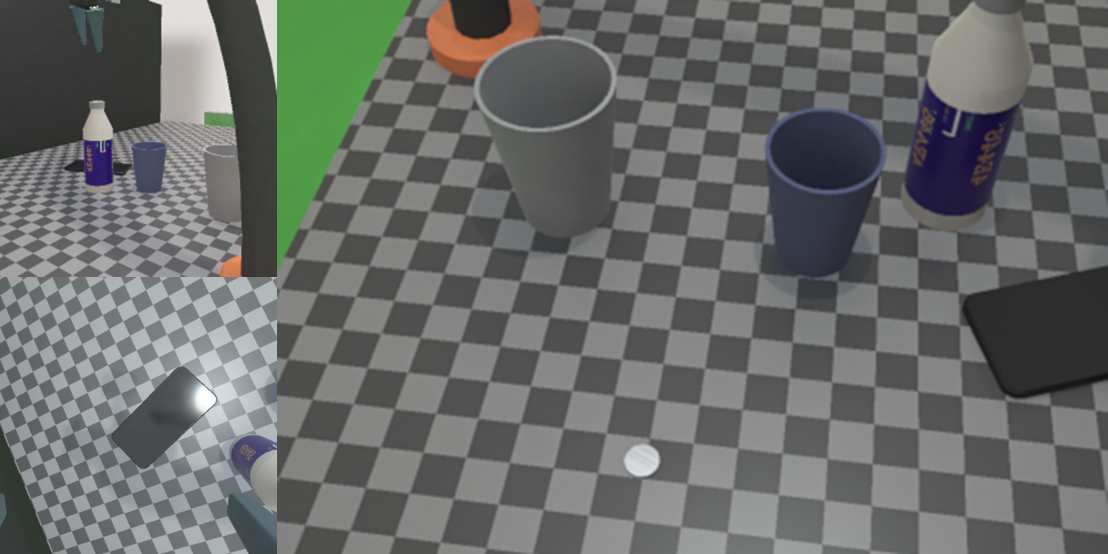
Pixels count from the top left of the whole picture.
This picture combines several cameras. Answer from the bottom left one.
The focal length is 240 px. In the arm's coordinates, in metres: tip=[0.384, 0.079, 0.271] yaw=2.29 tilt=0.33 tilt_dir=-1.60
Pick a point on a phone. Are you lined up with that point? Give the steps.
Phone: pixel (164, 416)
Going straight down, the gripper lands at: (160, 425)
Error right in the image ≈ 0.006 m
Error up in the image ≈ 0.012 m
Image right, in the arm's axes = (cos(yaw), sin(yaw)) = (cos(2.29), sin(2.29)) = (-0.659, 0.752)
Image up, in the arm's axes = (-sin(yaw), cos(yaw)) = (-0.752, -0.659)
Move = error right × image right + error up × image up = 0.006 × (-0.659, 0.752) + 0.012 × (-0.752, -0.659) = (-0.013, -0.003) m
Target = tip + move = (0.384, 0.079) + (-0.013, -0.003) = (0.371, 0.076) m
Distance to move = √((-0.013)² + (-0.003)²) = 0.013 m
Lined up (within 0.02 m)? 0.013 < 0.02, so yes
